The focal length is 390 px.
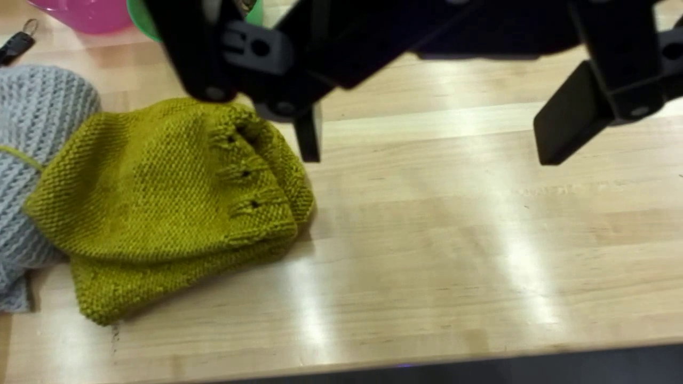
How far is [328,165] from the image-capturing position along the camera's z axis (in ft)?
0.95

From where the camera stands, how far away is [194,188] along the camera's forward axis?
0.24m

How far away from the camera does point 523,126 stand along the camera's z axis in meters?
0.29

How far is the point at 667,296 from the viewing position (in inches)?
10.06

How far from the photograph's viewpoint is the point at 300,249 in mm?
273

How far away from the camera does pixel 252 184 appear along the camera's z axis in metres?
0.24

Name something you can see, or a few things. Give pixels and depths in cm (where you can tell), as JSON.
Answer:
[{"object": "yellow cloth", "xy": [171, 186], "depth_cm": 24.1}, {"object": "table", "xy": [453, 240]}]
